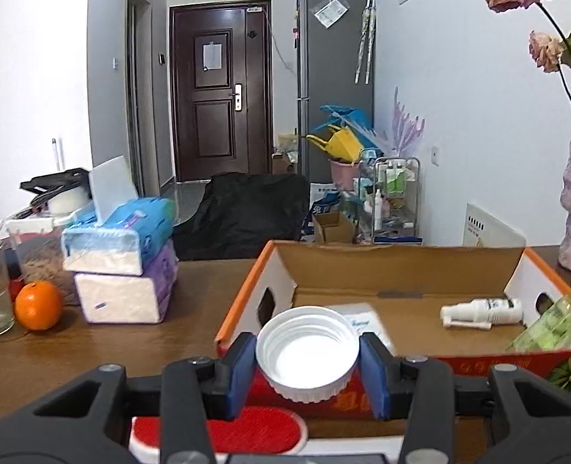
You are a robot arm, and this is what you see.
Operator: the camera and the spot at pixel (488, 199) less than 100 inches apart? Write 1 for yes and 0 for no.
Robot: 1
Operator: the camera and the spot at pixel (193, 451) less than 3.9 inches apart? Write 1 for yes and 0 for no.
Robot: 1
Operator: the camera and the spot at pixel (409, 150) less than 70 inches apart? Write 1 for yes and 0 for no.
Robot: 0
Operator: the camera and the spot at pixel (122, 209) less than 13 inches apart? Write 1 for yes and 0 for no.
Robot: 0
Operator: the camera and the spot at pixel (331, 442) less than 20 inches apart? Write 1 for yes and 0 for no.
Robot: 1
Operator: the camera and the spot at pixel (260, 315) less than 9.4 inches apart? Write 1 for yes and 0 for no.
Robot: 0
